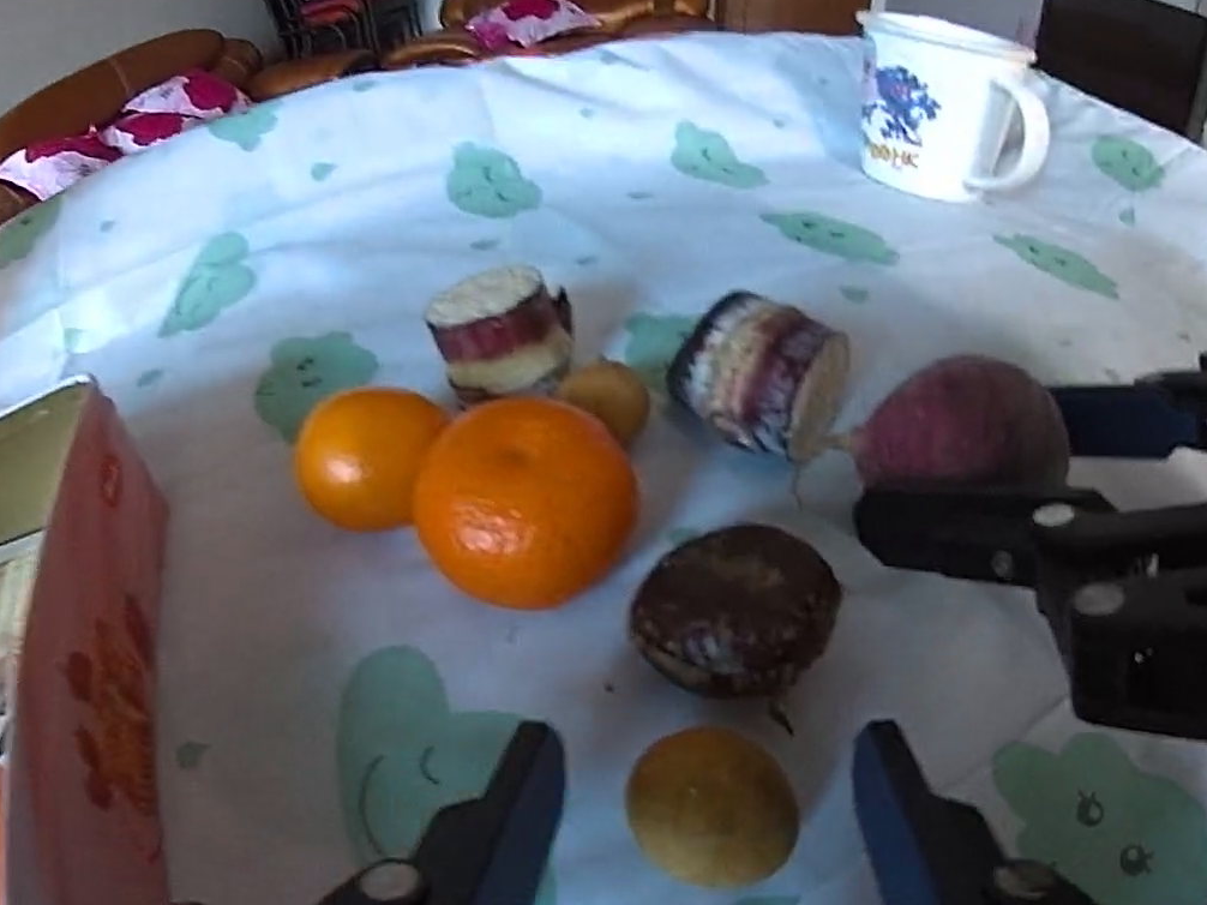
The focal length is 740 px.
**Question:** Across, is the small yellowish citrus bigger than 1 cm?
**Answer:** yes

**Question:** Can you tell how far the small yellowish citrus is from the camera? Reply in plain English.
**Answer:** Somewhere near 11 cm.

